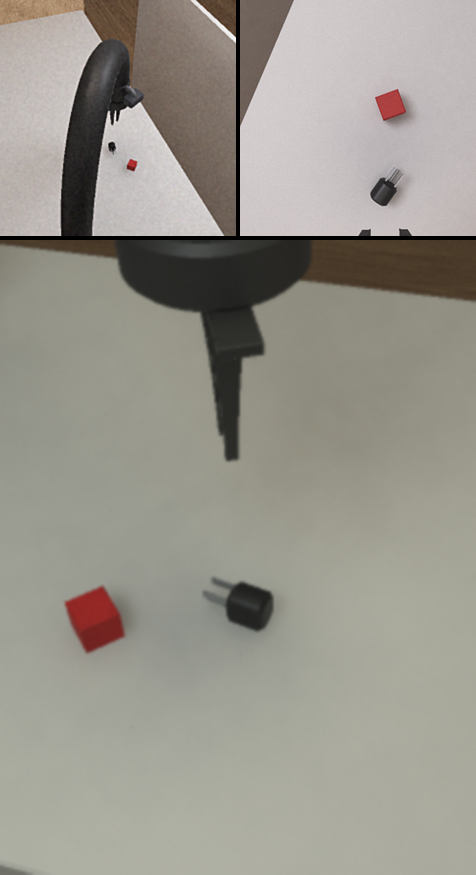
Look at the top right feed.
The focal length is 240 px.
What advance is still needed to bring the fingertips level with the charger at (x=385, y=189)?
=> 5.0 inches along the approach axis.
